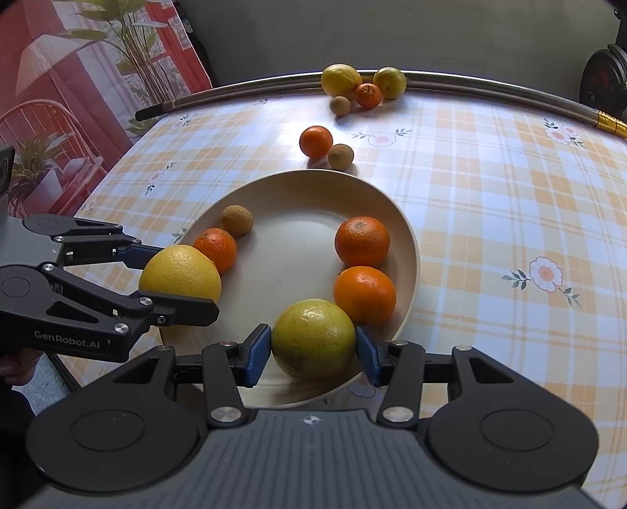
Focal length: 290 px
Any idea how far the green-yellow citrus seen at [314, 337] is from the small brown fruit seen at [237, 219]? Measure in metres.
Around 0.149 m.

Any idea how far the plate seen at [298, 195] is from the surface at [383, 109]? Measure in metres.
Around 0.194 m.

Any idea how far the surface at [232, 493] is from the surface at [430, 348]? Measure in metres.
Around 0.159 m.

Any idea how far the surface at [110, 273] is from the surface at [218, 392]? Measure in metres.
Around 0.308 m.

Any idea how far the surface at [538, 289] is from the surface at [240, 324]? Measure in metres.
Around 0.221 m.

Of the plate seen at [298, 195] and the green-yellow citrus seen at [314, 337], which has the smaller depth?
The green-yellow citrus.

